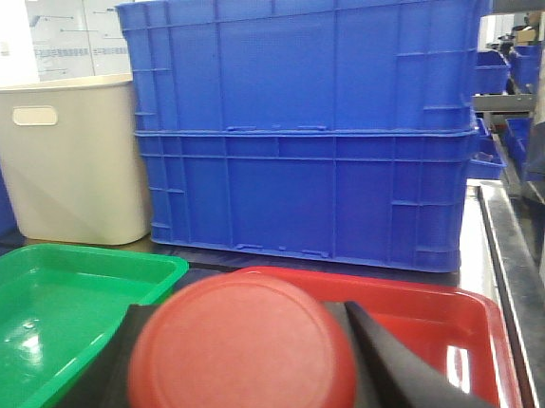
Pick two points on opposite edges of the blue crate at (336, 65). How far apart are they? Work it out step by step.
Actual size ~ 39.7 cm
Edges: (131, 65), (475, 65)
Size in pixels = 475 - 131 = 344 px
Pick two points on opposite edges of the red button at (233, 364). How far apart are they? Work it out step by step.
Actual size ~ 3.7 cm
Edges: (130, 364), (353, 364)
Size in pixels = 353 - 130 = 223 px
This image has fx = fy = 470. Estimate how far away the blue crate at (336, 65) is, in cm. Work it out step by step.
Distance = focal length * actual size / size in pixels = 470 * 39.7 / 344 = 54.2 cm
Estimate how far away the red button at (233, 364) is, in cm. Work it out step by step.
Distance = focal length * actual size / size in pixels = 470 * 3.7 / 223 = 7.8 cm
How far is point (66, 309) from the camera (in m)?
0.523
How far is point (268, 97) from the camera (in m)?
0.549
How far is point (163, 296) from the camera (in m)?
0.489
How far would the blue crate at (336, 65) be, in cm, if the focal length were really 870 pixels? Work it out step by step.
Distance = focal length * actual size / size in pixels = 870 * 39.7 / 344 = 100.4 cm
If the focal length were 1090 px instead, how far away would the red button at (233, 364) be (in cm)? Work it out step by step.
Distance = focal length * actual size / size in pixels = 1090 * 3.7 / 223 = 18.1 cm
